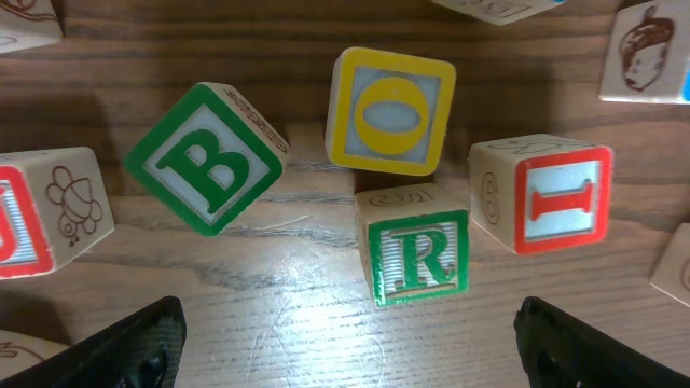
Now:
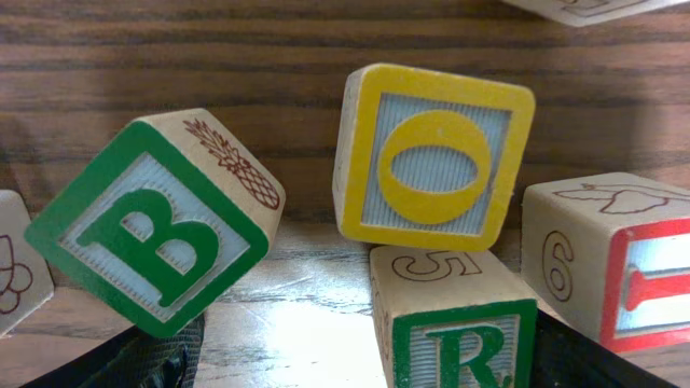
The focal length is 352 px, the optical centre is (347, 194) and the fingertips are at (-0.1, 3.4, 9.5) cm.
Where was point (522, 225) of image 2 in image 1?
[469, 175]
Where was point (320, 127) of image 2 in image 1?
[315, 100]
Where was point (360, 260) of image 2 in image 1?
[347, 202]
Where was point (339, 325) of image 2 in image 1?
[332, 255]
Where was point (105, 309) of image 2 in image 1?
[151, 242]
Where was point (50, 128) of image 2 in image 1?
[118, 101]
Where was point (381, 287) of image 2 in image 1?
[361, 212]
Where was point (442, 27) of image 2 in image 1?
[403, 26]
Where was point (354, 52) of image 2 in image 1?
[339, 44]
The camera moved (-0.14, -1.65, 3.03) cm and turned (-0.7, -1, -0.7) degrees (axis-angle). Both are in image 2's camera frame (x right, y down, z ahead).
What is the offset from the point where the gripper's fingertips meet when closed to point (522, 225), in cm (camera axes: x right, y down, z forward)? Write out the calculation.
In image 1: (469, 175)
Lens distortion: small
Without the rotation = (469, 175) rotated by (0.7, 1, 0.7) degrees = (476, 172)
Shift in y = 172 - 225 = -53 px
Pixels from centre = 172 - 194 = -22 px
Depth = (focal length · move down - pixels from centre · move ahead) / shift = (352 · (-1.65) - (-22) · 3.03) / (-53) = (-580.8 - (-66.66)) / (-53) = -514.14 / (-53) = 9.7 cm
Right of the camera = (x - centre x) · depth / focal length = (522 - 347) · 9.7 / 352 = 4.8 cm
Down from the camera = (y - centre y) · depth / focal length = (225 - 194) · 9.7 / 352 = 0.9 cm
Offset = (right, down, depth) - fingertips = (4.8, 0.9, 9.7) - (-0.1, 3.4, 9.5) = (4.9, -2.5, 0.2) cm
Between the fingers? no
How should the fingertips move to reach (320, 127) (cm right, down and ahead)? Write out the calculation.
In image 1: (315, 100)
Lens distortion: small
Without the rotation = (315, 100) rotated by (0.7, 1, 0.7) degrees = (322, 95)
Shift in y = 95 - 127 = -32 px
Pixels from centre = 95 - 194 = -99 px
Depth = (focal length · move down - pixels from centre · move ahead) / shift = (352 · (-1.65) - (-99) · 3.03) / (-32) = (-580.8 - (-299.97)) / (-32) = -280.83 / (-32) = 8.8 cm
Right of the camera = (x - centre x) · depth / focal length = (320 - 347) · 8.8 / 352 = -0.7 cm
Down from the camera = (y - centre y) · depth / focal length = (127 - 194) · 8.8 / 352 = -1.7 cm
Offset = (right, down, depth) - fingertips = (-0.7, -1.7, 8.8) - (-0.1, 3.4, 9.5) = (-0.6, -5.1, -0.7) cm
Between the fingers? no
